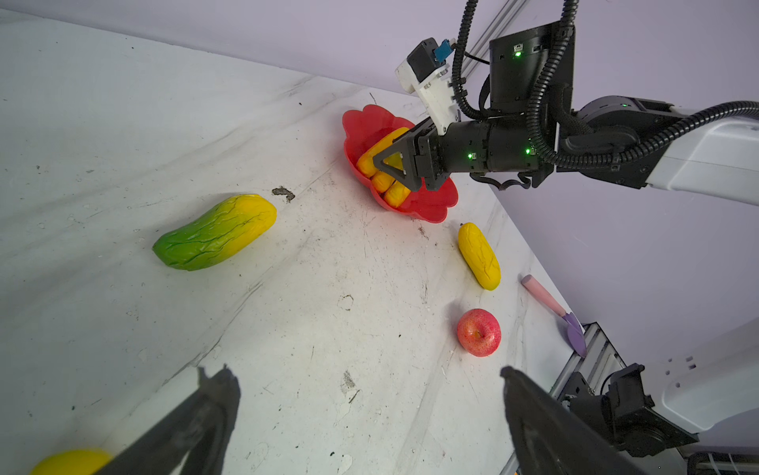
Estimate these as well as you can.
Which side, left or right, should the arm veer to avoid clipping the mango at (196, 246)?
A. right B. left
A.
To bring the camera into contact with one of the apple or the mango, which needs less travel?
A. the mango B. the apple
A.
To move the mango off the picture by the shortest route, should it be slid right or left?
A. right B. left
B.
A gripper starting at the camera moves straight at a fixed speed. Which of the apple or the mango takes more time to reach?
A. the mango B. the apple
B.
